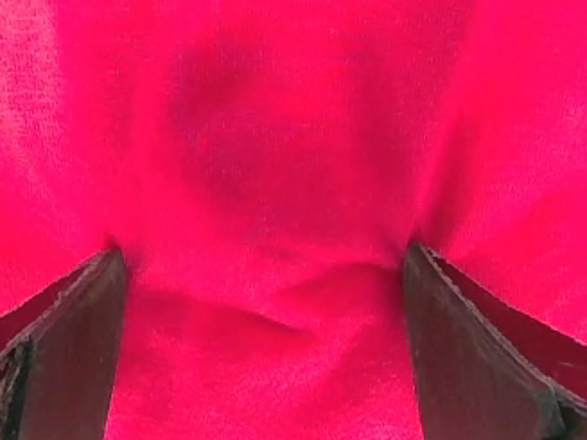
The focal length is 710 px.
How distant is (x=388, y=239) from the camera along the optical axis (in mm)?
137

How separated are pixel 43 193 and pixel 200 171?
0.031 m

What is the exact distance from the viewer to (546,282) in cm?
14.1

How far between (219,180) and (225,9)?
0.030 metres

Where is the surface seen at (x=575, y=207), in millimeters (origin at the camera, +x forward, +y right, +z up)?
(135, 53, 2)

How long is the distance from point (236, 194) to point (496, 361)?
0.186 feet

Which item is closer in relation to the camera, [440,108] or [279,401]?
[440,108]

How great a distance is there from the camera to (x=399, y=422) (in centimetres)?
15.1

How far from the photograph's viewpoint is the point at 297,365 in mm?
145

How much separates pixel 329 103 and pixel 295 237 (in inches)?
1.04

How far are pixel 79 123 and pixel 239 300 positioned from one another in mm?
47

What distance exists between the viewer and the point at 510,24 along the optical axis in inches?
4.69

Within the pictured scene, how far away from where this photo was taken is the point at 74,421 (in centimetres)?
11.3

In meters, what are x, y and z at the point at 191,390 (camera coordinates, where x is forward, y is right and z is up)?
(0.147, -0.021, -0.035)

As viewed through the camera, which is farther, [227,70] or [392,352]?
[392,352]

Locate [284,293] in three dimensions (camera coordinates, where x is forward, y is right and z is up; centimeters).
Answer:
(14.0, -0.2, -1.4)

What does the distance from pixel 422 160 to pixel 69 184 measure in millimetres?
66

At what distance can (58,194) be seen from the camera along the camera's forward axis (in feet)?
0.431

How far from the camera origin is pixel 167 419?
14.8 cm

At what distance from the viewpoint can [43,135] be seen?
124 mm

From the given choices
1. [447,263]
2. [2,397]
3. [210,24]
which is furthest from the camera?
[447,263]

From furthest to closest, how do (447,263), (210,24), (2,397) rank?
(447,263) > (210,24) > (2,397)
